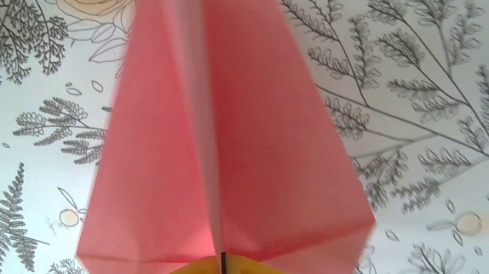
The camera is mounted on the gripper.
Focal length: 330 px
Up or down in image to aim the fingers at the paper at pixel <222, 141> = Up
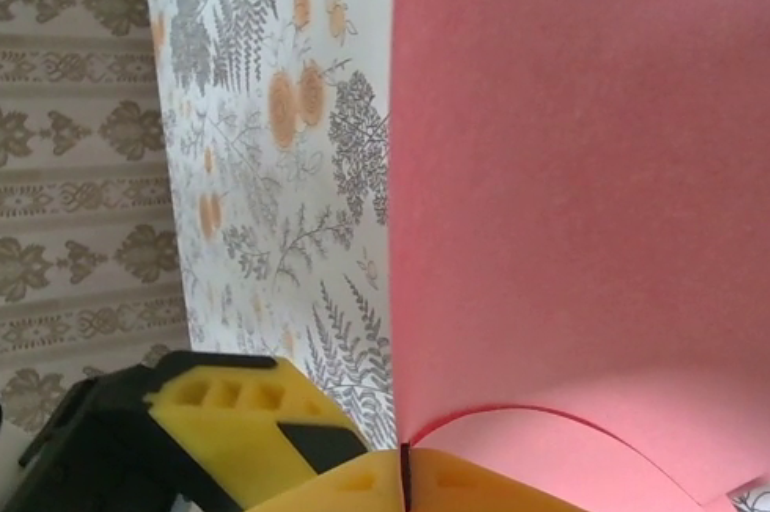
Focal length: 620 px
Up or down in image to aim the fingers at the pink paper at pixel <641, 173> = Up
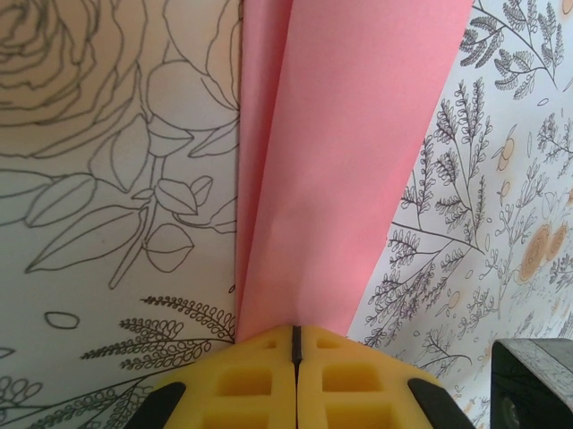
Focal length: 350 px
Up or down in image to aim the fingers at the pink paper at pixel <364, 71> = Up
